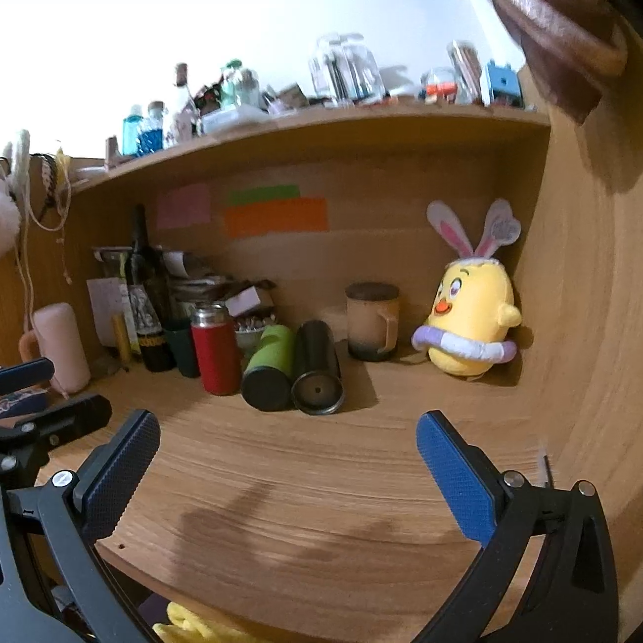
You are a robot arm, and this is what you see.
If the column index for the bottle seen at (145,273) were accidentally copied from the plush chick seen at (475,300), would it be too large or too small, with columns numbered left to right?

too large

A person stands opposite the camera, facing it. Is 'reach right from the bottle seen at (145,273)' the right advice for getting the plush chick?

no

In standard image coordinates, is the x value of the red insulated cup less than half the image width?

yes

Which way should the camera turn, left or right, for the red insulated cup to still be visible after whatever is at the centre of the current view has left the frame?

left

